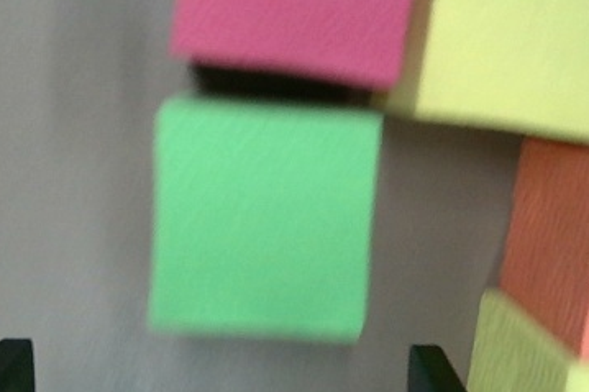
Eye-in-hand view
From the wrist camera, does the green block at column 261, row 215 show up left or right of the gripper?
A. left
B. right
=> B
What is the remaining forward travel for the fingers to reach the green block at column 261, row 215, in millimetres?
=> 8 mm
